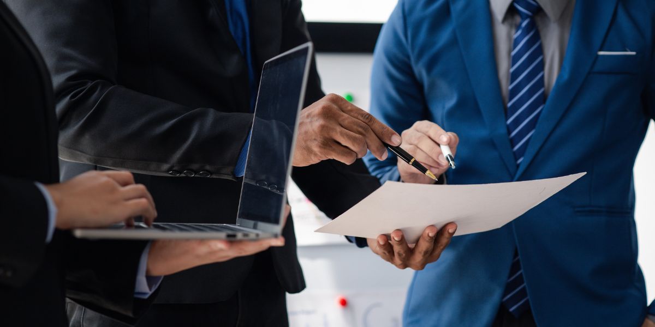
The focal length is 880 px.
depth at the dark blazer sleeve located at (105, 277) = 1043 millimeters.
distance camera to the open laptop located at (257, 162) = 1205 millimeters.
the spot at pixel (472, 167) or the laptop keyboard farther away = The spot at pixel (472, 167).
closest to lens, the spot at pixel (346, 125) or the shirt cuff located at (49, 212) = The shirt cuff located at (49, 212).
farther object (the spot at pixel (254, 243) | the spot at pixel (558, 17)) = The spot at pixel (558, 17).
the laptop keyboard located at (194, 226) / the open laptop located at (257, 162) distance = 127 millimeters.
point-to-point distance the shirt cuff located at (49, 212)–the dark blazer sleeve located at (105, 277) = 156 millimeters.
